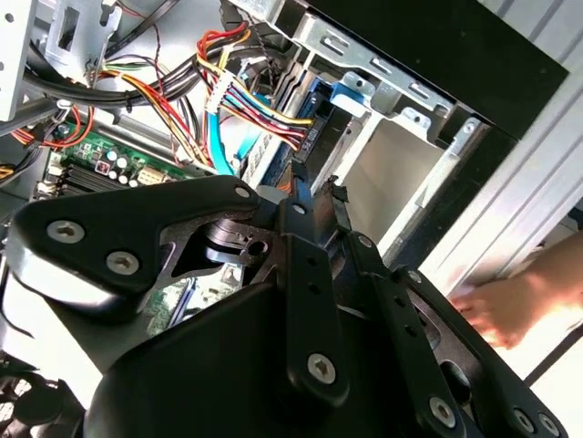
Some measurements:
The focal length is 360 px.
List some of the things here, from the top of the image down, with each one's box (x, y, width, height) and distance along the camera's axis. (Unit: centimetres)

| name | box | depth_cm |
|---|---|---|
| black cable | [106, 0, 74, 59] | 28.5 |
| multicolored wire bundle | [197, 22, 115, 129] | 16.8 |
| black cable | [24, 45, 259, 65] | 25.7 |
| multicolored wire bundle | [100, 66, 111, 102] | 24.8 |
| white plastic connector | [205, 71, 30, 43] | 15.9 |
| black cable | [183, 98, 18, 46] | 29.4 |
| black cable | [177, 98, 14, 33] | 28.8 |
| multicolored wire bundle | [12, 107, 82, 42] | 26.6 |
| green motherboard | [35, 132, 158, 67] | 31.3 |
| white plastic connector | [47, 152, 17, 24] | 29.8 |
| black RAM module | [57, 163, 71, 33] | 31.9 |
| white plastic connector | [138, 167, 28, 18] | 32.2 |
| white plastic connector | [36, 182, 20, 12] | 30.5 |

